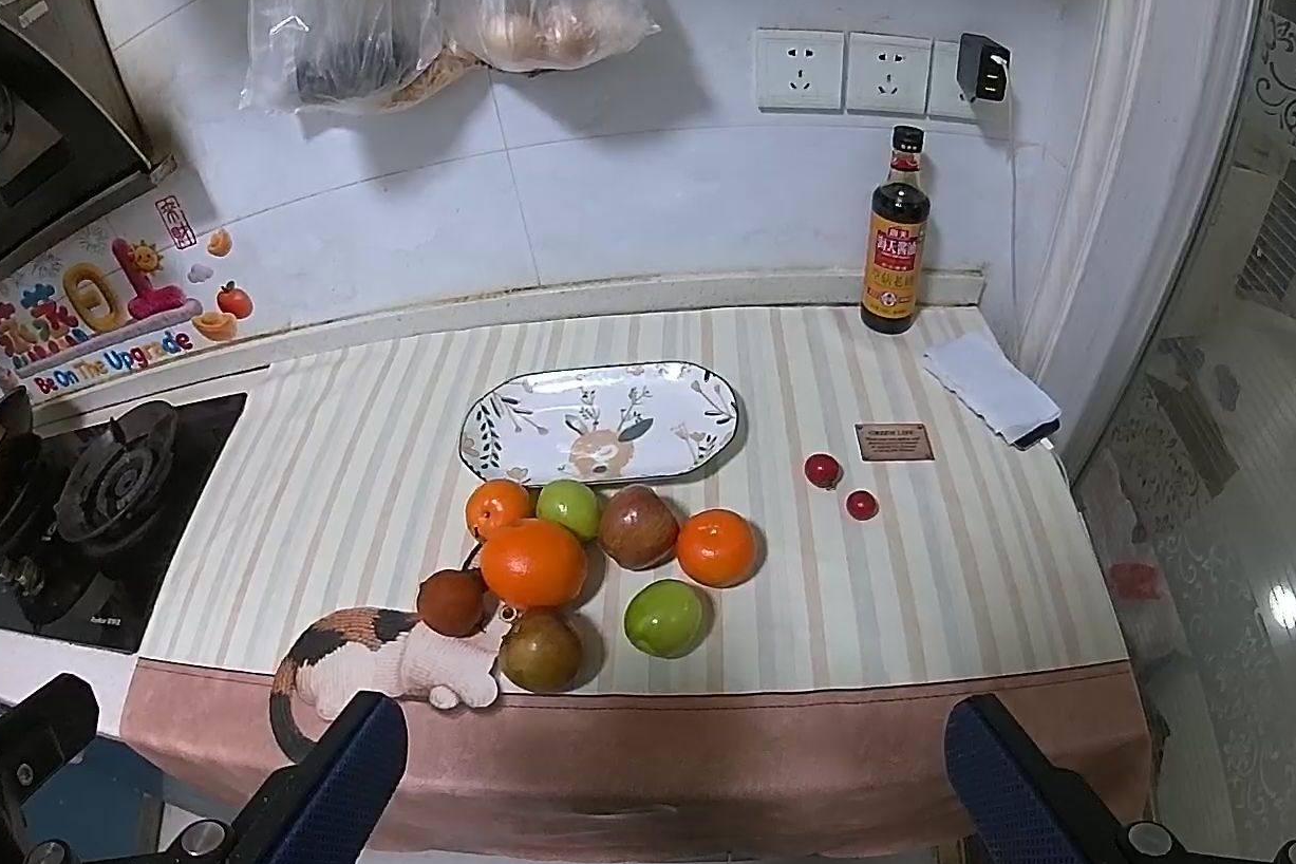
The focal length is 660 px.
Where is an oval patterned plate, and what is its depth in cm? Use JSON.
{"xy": [645, 420], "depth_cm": 64.2}
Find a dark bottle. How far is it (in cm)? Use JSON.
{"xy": [898, 201], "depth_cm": 58.1}
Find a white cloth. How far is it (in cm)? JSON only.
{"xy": [974, 368], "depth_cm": 64.6}
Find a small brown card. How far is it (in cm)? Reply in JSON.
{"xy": [880, 439], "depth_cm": 61.3}
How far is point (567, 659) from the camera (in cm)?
45.8
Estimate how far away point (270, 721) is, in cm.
48.0
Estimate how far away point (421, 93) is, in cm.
49.2
